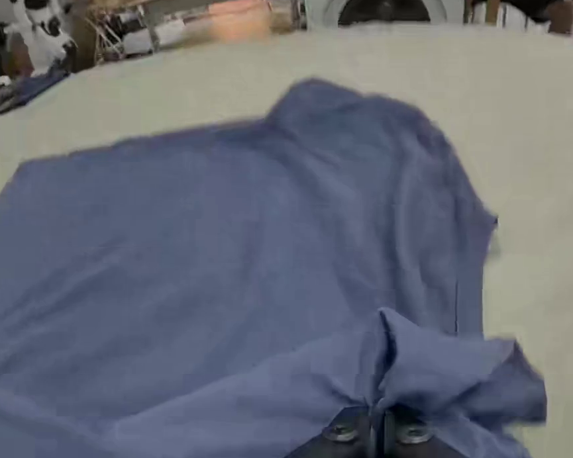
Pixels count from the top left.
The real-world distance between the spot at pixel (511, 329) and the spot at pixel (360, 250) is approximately 12.8 centimetres.
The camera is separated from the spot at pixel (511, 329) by 21.0 centimetres.
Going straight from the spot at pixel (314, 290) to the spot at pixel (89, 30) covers 498.1 centimetres.
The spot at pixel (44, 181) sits 50.7 centimetres from the camera.
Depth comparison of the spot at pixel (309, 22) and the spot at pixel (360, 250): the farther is the spot at pixel (309, 22).
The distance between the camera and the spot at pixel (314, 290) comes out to 27.1 centimetres.
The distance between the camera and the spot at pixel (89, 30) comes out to 384.7 centimetres.
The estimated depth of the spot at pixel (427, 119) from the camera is 39.5 centimetres.
